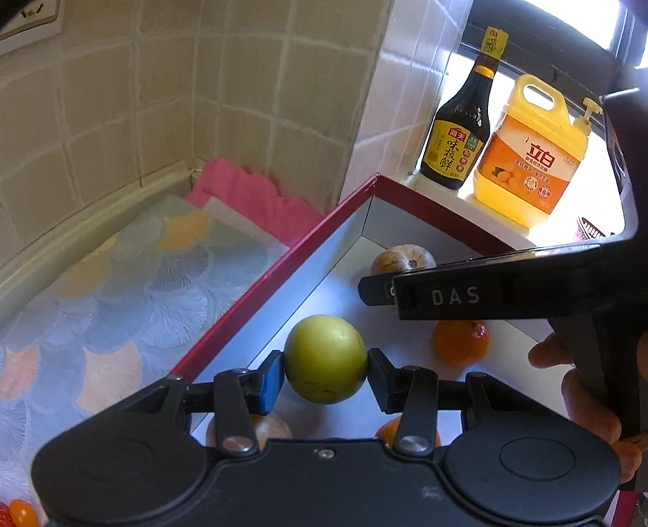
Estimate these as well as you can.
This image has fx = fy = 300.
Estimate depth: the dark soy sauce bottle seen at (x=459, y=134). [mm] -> 358 millimetres or so.
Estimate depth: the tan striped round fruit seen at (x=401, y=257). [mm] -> 184 millimetres or so.
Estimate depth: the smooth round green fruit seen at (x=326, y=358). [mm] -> 127 millimetres or so.
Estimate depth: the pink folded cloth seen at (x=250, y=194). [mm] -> 268 millimetres or so.
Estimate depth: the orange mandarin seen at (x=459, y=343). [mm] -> 183 millimetres or so.
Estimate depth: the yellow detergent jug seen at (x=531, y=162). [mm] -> 331 millimetres or so.
